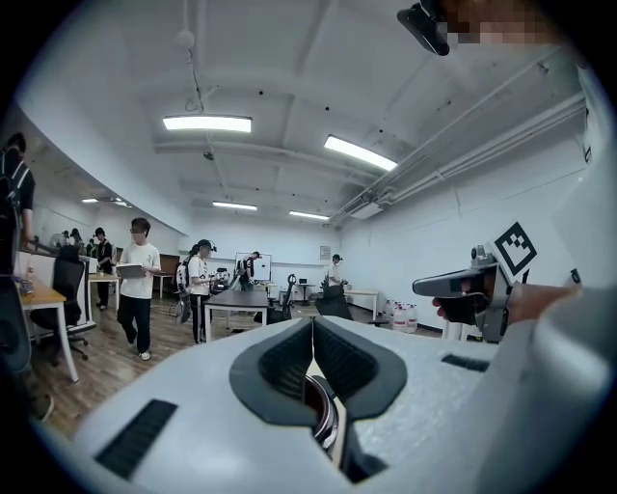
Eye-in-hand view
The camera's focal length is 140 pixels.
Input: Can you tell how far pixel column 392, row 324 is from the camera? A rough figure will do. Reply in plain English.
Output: About 276 cm.
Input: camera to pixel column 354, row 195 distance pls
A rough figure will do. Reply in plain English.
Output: The depth is 417 cm.
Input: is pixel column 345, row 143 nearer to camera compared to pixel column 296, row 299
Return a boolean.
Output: True
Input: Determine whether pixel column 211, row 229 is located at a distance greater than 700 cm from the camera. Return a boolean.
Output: False
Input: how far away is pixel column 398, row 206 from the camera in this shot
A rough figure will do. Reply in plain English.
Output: Depth: 339 cm.
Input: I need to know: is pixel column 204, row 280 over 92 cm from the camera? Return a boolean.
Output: True
